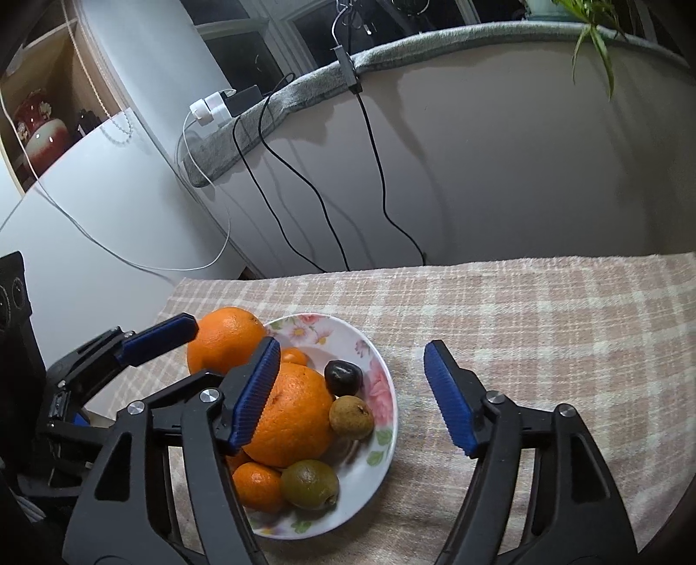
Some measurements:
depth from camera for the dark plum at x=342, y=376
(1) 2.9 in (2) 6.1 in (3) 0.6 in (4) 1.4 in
2
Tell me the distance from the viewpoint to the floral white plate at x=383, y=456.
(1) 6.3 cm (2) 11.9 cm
2
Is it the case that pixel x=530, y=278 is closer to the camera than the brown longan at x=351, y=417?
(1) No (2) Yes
1
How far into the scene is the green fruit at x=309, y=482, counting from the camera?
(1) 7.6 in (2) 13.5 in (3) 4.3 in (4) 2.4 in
3
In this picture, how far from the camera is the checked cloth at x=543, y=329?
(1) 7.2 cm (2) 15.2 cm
2
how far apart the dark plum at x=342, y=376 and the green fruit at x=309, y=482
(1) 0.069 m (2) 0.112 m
1
